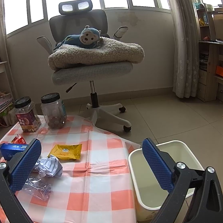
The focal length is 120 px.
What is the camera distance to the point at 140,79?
1.430 meters

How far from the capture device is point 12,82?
111.3 cm

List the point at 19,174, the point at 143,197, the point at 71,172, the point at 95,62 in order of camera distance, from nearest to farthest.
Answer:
the point at 19,174 < the point at 71,172 < the point at 143,197 < the point at 95,62

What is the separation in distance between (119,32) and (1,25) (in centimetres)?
139.9

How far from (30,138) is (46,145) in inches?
4.75

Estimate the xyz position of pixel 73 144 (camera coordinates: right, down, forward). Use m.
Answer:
(-0.144, 0.131, 0.460)

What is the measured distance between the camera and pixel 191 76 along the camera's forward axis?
1155mm

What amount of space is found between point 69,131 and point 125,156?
0.282 metres

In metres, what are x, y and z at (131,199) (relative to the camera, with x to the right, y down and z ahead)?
(0.060, 0.222, 0.253)

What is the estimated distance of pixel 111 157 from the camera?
0.392 metres

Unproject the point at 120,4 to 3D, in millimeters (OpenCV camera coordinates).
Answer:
(165, -1232, 1036)

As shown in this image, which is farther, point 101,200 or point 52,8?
point 52,8

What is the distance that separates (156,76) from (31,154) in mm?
1557

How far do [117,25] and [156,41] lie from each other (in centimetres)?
49.6

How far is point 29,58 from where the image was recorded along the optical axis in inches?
44.00

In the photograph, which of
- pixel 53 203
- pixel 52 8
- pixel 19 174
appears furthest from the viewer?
pixel 52 8

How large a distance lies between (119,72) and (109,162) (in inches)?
18.37

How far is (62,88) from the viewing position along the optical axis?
1.358 meters

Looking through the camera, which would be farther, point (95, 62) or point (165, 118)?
point (165, 118)

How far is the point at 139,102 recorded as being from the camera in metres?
1.376

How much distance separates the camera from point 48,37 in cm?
106.9

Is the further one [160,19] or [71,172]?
[160,19]

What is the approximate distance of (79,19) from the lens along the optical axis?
0.888m
